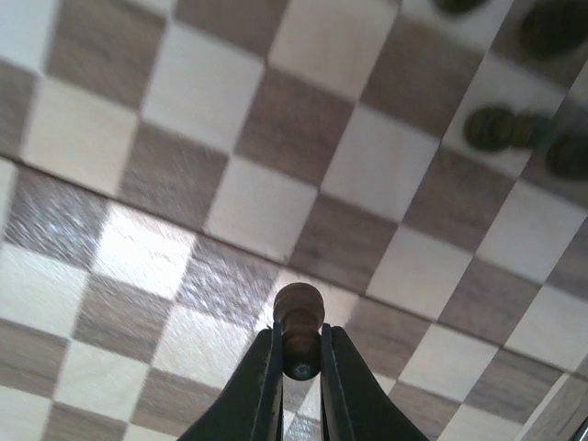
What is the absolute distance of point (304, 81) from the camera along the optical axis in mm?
110

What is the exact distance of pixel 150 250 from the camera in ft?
0.404

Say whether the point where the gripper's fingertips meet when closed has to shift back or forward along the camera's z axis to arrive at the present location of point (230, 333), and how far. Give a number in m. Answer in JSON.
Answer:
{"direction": "forward", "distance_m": 0.037}

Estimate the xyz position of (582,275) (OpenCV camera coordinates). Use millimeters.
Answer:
(109, 20, 132)

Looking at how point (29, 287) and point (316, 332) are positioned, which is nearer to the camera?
point (316, 332)

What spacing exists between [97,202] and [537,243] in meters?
0.153

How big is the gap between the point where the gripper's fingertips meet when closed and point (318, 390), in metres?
0.058

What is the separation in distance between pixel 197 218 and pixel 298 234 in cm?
3.4

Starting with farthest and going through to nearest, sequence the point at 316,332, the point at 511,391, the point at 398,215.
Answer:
1. the point at 511,391
2. the point at 398,215
3. the point at 316,332

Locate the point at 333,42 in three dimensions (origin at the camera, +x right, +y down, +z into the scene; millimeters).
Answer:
(13, -54, 108)

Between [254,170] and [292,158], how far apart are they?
1.3 centimetres

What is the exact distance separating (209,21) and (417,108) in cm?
6.9

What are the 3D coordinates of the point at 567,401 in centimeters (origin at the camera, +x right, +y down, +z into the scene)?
(11.4, 7.4, 14.7)

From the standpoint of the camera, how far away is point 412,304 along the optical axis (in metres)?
0.132

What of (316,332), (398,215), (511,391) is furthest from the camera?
(511,391)

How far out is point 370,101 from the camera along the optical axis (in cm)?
11.3

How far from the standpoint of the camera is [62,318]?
12.9 cm

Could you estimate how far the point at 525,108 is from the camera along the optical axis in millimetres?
115

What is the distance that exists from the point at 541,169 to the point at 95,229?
15.2cm

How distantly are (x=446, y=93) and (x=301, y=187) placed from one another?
0.180 ft

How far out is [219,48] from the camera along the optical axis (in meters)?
0.107

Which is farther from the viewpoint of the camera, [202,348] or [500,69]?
[202,348]

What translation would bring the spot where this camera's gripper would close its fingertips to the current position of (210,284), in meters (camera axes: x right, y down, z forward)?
(-0.031, -0.011, 0.032)

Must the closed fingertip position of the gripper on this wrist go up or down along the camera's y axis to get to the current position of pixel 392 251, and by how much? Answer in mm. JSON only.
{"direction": "up", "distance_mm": 23}

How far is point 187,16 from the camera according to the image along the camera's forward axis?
0.104 meters

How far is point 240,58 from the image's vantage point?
0.108m

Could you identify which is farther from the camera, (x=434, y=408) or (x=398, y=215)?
(x=434, y=408)
